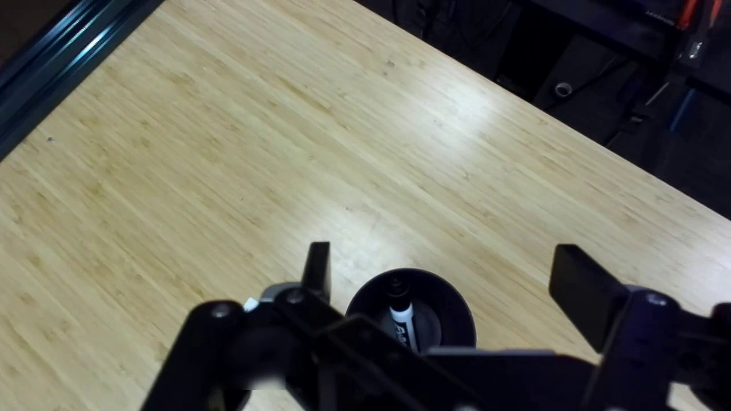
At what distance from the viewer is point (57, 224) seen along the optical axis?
0.452 meters

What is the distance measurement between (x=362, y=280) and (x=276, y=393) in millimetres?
131

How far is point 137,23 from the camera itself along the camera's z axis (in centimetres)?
51.3

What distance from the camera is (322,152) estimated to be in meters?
0.452

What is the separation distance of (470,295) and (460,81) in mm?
231

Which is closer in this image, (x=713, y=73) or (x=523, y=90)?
(x=713, y=73)

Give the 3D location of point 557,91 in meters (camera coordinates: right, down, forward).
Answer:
(0.572, -0.346, 1.247)

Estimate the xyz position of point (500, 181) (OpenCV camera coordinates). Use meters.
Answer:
(0.138, -0.027, 0.428)

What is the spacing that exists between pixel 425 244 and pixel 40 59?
472 millimetres

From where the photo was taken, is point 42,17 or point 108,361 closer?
point 108,361

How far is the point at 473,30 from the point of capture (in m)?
1.310

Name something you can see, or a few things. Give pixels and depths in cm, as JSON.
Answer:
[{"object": "marker", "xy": [405, 323], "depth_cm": 31.4}]

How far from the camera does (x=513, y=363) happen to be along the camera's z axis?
0.304ft

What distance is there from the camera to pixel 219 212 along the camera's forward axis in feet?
1.449

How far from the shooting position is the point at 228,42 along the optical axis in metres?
0.497

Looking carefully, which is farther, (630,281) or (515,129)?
(515,129)

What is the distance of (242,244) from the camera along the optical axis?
43.1 centimetres

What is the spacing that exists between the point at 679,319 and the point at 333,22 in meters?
0.474
